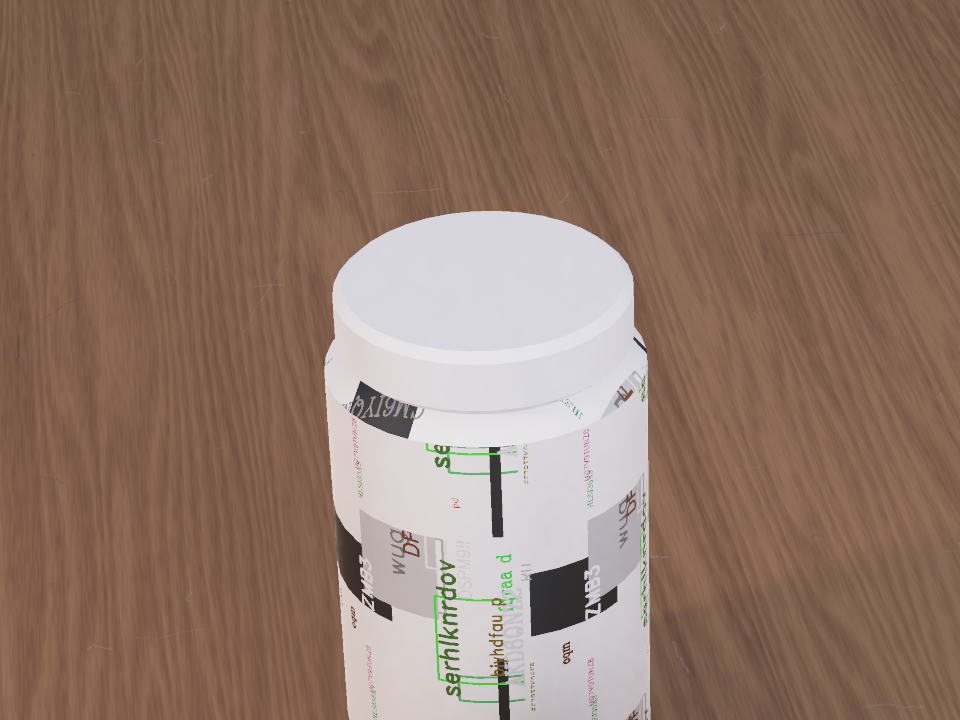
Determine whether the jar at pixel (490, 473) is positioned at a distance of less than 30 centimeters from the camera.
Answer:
no
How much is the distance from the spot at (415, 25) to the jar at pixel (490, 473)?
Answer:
44.5 centimeters
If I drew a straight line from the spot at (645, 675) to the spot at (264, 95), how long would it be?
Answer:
37.6 centimeters
